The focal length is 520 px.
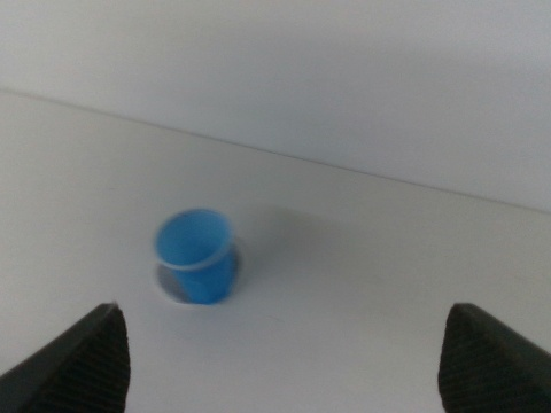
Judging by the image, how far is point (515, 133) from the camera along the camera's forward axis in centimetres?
50.8

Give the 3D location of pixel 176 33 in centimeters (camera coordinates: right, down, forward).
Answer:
(-10.8, -18.8, 56.1)

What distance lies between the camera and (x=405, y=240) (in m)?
0.56

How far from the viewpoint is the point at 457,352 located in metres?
0.11

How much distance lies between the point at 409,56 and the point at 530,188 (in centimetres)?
19.6

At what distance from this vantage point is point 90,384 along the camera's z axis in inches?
3.73

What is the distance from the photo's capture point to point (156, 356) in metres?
0.48

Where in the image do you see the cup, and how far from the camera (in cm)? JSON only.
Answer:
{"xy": [196, 255], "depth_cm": 49.6}

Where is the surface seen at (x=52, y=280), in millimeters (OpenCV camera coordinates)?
(-240, 80, 548)

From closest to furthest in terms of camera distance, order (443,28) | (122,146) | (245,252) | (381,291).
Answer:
(443,28)
(381,291)
(245,252)
(122,146)

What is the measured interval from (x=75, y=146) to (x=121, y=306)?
281mm

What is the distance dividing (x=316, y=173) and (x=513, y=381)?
55.0cm

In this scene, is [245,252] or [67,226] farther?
[67,226]

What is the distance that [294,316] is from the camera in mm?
504

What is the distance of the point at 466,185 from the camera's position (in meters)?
0.58

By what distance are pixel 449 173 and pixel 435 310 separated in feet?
0.51

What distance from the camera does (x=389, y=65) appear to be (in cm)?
50.0

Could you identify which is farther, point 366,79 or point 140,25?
point 140,25
